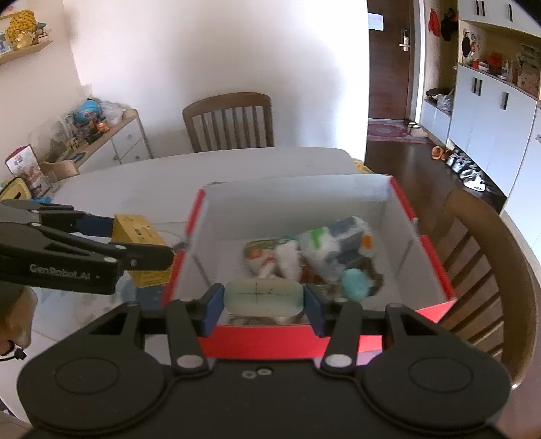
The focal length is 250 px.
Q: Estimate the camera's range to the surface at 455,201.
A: 44.2 centimetres
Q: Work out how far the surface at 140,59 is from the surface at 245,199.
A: 124.6 centimetres
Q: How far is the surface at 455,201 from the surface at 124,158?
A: 138.5 centimetres
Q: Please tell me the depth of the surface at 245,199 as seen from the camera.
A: 36.7 centimetres
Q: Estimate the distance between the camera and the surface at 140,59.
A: 99.0 centimetres
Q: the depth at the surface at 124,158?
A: 113.0 centimetres
